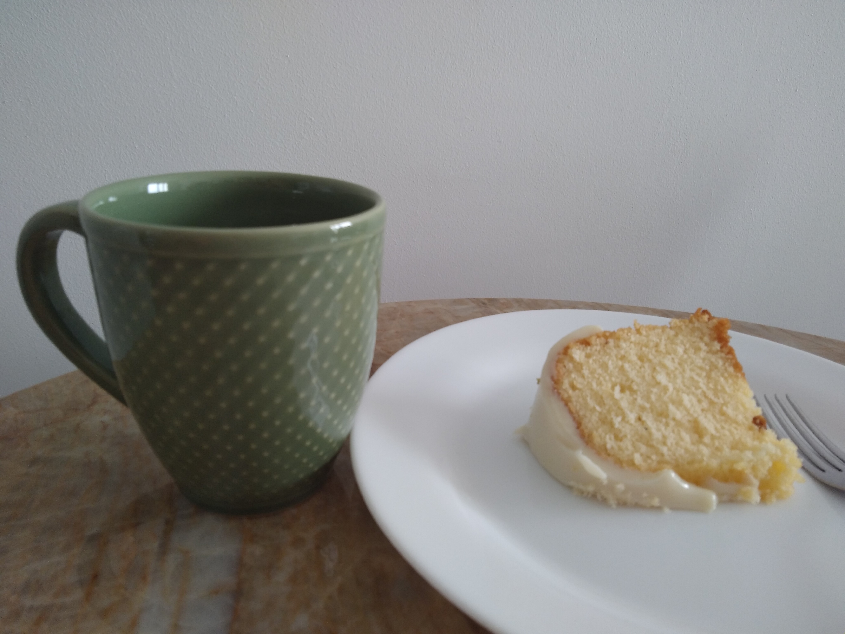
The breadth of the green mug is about 9.4cm.
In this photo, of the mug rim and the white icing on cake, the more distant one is the white icing on cake.
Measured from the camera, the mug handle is 23.1cm away.
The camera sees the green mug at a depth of 19.5cm.
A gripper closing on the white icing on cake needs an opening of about 6.0cm.
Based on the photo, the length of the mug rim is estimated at 8.1cm.
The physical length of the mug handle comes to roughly 6.6cm.
